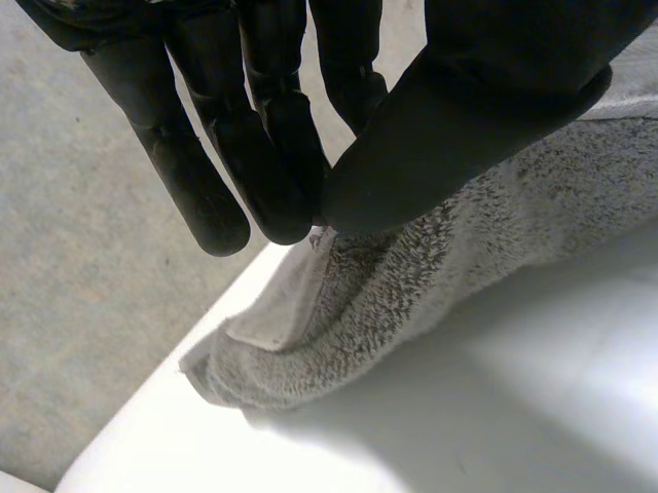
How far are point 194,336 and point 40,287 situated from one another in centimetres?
22.1

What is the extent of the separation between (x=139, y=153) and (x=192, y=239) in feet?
0.484

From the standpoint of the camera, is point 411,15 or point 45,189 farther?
point 411,15

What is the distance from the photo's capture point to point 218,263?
2.146 ft

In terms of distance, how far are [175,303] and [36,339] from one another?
0.621 ft

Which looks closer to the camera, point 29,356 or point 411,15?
point 29,356

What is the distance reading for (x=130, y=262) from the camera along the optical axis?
0.600 meters

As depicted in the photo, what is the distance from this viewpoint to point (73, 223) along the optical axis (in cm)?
56.3

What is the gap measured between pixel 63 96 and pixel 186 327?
37.2cm

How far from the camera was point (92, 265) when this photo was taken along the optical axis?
1.904 ft

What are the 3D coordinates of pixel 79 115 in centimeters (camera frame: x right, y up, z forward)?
(-34.4, 18.5, 54.9)

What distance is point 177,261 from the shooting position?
0.628 metres

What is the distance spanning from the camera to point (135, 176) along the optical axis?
0.587 metres

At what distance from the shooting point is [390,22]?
0.721m

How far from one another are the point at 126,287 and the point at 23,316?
0.135 meters

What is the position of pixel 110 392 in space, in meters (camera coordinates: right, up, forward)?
(-0.337, -0.220, 0.614)

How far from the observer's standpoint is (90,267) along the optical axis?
0.580 metres

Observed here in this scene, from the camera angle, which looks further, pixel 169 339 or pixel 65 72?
pixel 169 339

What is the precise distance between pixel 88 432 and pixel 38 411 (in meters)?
0.077

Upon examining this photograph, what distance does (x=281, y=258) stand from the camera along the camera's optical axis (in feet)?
2.029

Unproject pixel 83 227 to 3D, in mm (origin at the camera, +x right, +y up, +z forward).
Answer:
(-350, 32, 569)
